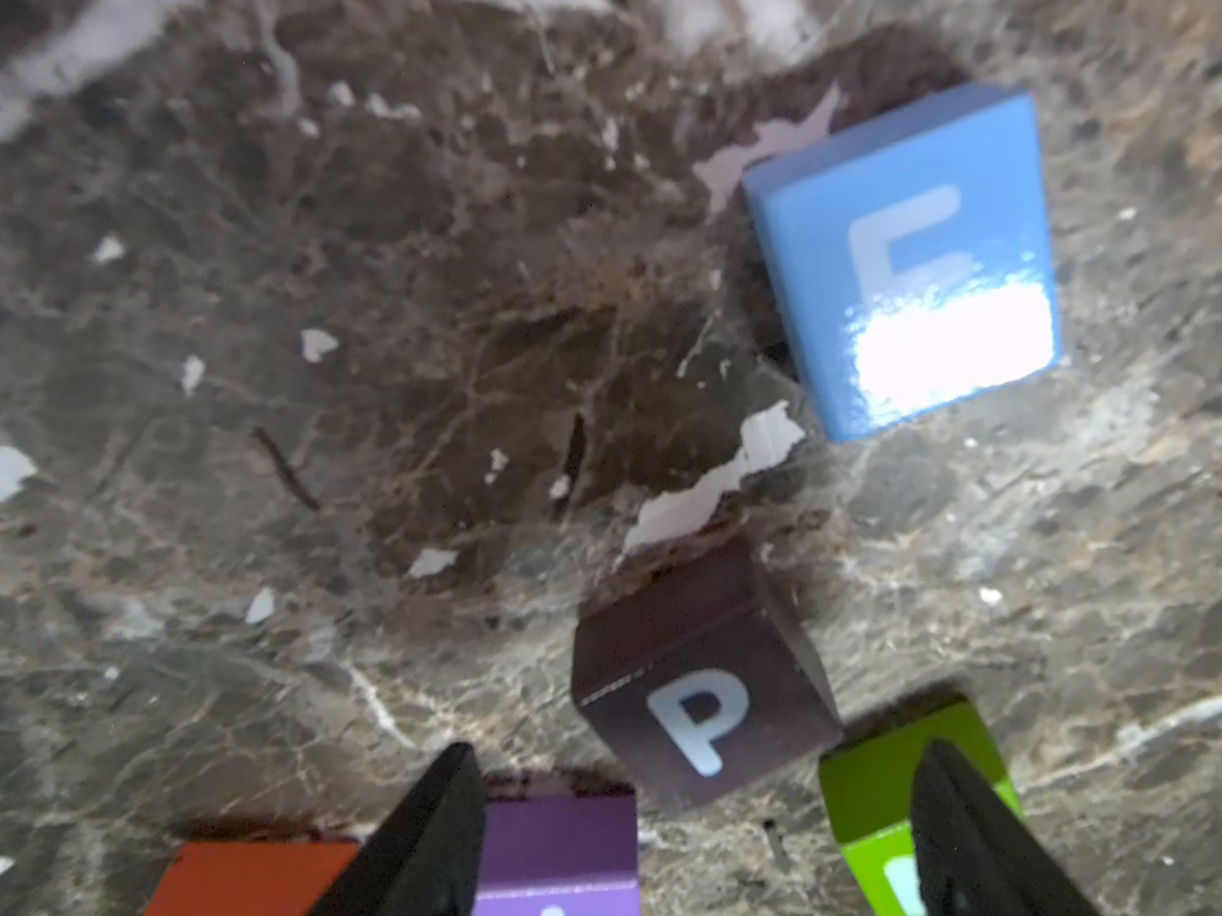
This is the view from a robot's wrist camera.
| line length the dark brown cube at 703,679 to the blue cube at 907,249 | 59mm |
